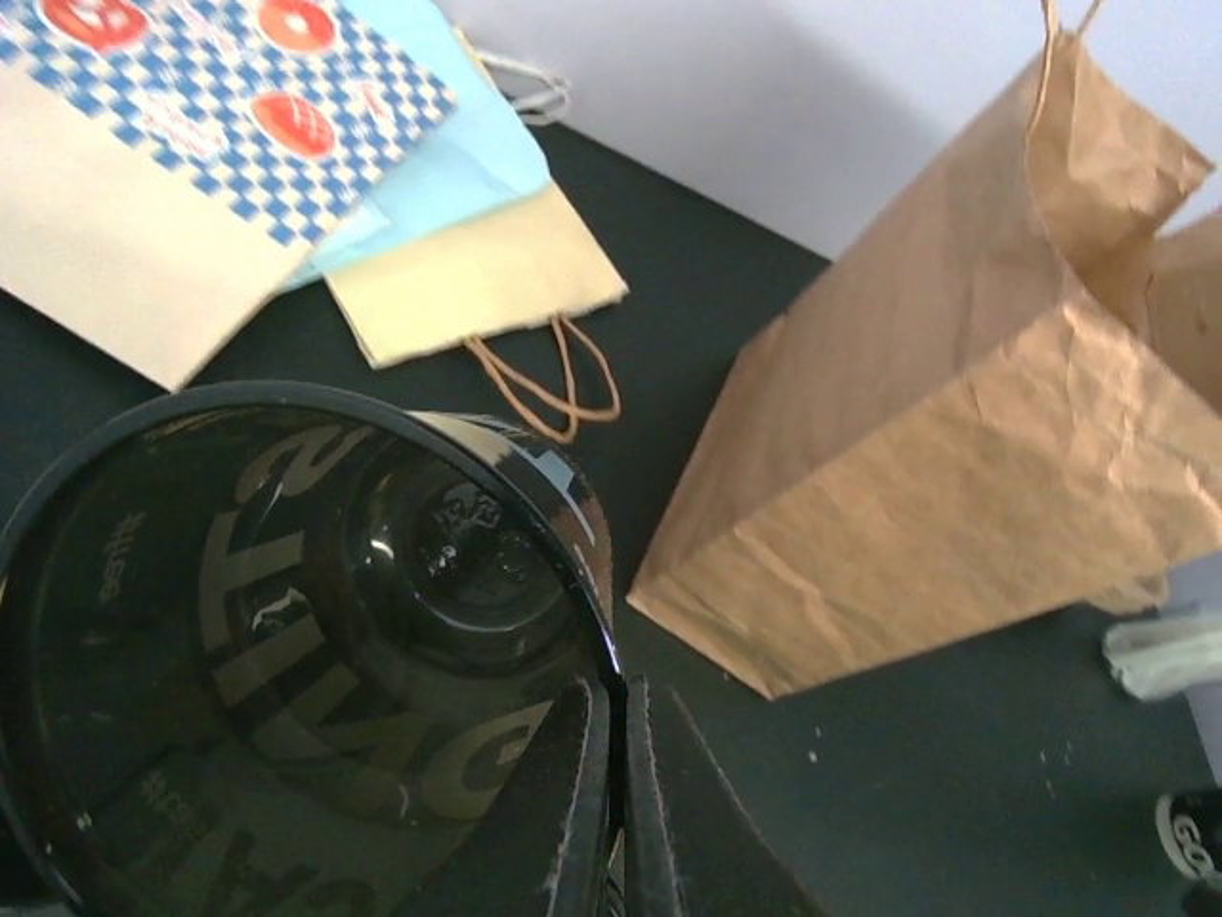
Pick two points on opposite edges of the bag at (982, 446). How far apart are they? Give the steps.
Physical size ≈ 35.2 cm
Edge pixels: (767, 694), (1163, 240)
Size in pixels = √((1163 - 767)² + (694 - 240)²) = 602 px
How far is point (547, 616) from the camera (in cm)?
17.6
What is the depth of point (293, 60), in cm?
46.3
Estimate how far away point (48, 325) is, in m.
0.372
